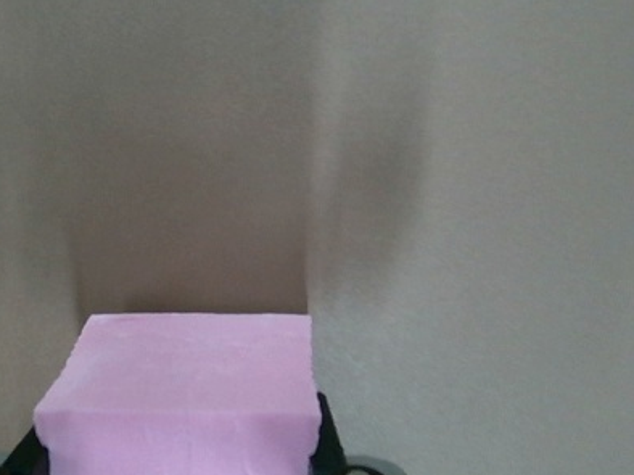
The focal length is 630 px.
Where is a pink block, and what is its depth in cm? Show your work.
Pixel: (179, 419)
Edge pixels: (49, 451), (311, 451)
Size in pixels = 311 - 49 = 262 px
Real size ~ 5.4 cm
Distance = focal length * real size / size in pixels = 630 * 5.4 / 262 = 13.0 cm
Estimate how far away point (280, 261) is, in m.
0.180
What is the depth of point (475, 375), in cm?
18.4
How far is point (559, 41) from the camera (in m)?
0.163
